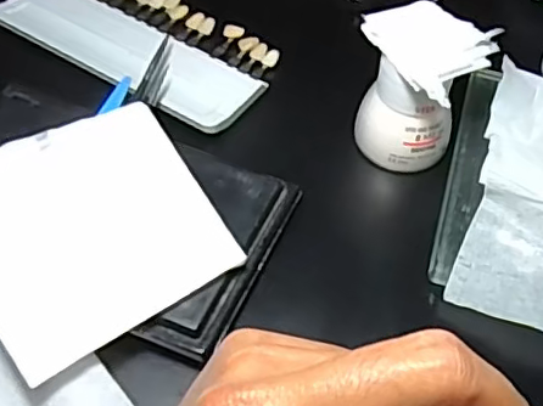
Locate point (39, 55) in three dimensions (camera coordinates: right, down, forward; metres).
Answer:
(-0.120, -0.078, 0.395)

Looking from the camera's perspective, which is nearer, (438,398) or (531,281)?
(438,398)

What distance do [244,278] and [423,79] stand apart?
11.8 centimetres

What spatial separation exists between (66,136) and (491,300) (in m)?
0.203

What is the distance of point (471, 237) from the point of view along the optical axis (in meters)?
0.327

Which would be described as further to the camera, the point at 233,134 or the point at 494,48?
the point at 233,134

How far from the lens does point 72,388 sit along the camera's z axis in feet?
0.928

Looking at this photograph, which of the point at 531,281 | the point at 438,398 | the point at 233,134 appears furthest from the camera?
the point at 233,134

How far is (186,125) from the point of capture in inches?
14.47

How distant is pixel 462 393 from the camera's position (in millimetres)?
160

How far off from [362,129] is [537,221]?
0.101 m

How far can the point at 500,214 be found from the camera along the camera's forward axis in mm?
331

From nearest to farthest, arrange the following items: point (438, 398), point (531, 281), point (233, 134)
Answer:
point (438, 398) → point (531, 281) → point (233, 134)

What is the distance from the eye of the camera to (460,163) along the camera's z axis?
0.359 meters

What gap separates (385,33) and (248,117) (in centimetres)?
9.4

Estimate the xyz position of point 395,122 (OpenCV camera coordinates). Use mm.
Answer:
(61, -40, 346)

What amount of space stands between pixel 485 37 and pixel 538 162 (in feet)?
0.227

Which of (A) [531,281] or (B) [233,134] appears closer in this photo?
(A) [531,281]

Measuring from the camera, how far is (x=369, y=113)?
0.357 metres

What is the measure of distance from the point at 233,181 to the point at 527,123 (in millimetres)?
158

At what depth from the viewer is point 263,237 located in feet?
1.058

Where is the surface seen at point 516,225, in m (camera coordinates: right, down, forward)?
(0.118, 0.011, 0.329)

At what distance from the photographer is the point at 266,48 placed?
0.409 metres
